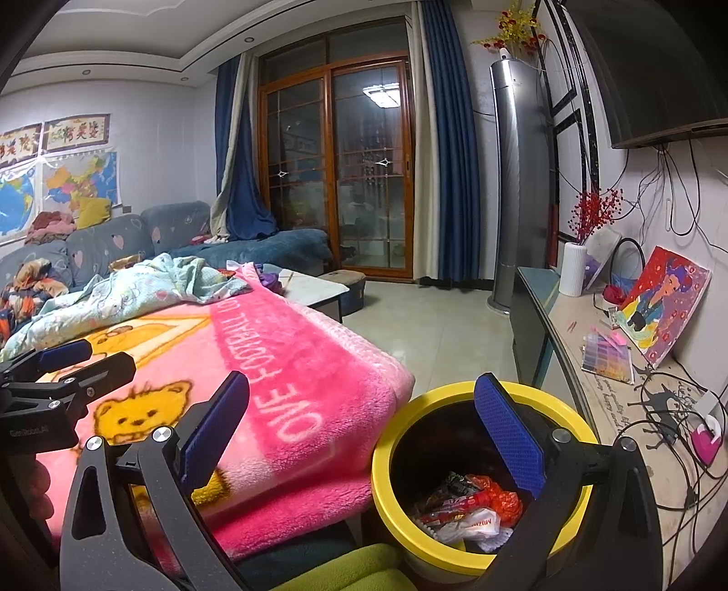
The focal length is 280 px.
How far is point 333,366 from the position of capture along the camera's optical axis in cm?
34.1

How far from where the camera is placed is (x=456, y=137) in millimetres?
1709

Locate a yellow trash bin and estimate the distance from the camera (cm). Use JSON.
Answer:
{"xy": [387, 459], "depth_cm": 25.7}

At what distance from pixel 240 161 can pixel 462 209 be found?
2.196 meters

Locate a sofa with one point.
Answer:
[114, 241]

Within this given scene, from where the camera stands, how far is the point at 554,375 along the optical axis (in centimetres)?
58.8

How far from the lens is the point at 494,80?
1.311 metres

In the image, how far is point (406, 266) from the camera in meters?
2.468

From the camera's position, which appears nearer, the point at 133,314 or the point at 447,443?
the point at 447,443

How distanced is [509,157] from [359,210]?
1.503m

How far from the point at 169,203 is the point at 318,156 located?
1.892m

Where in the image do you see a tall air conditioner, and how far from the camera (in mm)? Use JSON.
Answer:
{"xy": [523, 191], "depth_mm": 1454}

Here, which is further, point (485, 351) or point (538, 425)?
point (485, 351)

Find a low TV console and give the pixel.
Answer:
(606, 404)

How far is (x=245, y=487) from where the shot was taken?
0.602 feet

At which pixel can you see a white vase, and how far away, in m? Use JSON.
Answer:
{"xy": [573, 268], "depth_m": 0.807}

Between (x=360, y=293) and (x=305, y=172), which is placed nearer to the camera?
(x=360, y=293)

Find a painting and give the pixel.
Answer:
[664, 300]

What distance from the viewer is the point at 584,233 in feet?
2.581

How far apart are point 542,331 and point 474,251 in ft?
4.622

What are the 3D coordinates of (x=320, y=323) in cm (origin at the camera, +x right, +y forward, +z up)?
(-6.9, 46.2, -4.2)

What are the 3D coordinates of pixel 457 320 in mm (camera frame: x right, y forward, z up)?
(609, 1696, -141)

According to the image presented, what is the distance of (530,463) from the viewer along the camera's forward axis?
0.204 feet
